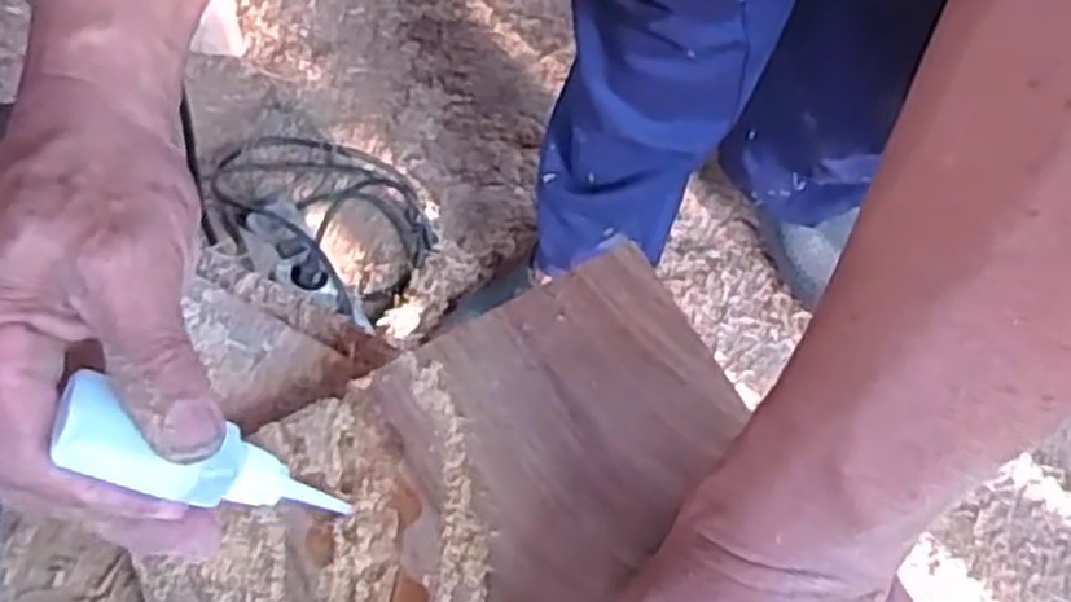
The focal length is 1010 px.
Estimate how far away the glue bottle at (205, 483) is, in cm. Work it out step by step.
Edges: (56, 413), (354, 512)
Physical size: about 9.2 cm
Size in pixels = sqrt((354 - 56)^2 + (512 - 413)^2) = 314 px
Distance = focal length * physical size / size in pixels = 1010 * 9.2 / 314 = 29.6 cm
